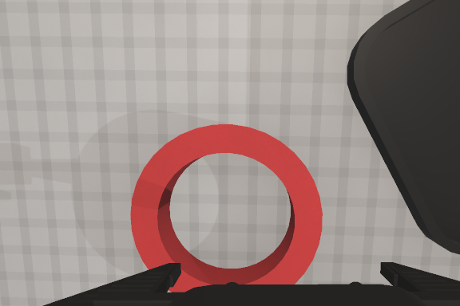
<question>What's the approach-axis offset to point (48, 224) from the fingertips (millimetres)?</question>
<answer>62 mm</answer>
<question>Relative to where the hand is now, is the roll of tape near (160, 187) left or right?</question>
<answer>Left</answer>
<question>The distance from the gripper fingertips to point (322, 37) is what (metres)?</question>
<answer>0.130 m</answer>
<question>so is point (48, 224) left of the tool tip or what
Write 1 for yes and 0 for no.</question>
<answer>1</answer>
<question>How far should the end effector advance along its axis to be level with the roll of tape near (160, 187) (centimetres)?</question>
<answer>3.6 cm</answer>
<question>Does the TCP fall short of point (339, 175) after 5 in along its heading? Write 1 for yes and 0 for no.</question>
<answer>0</answer>
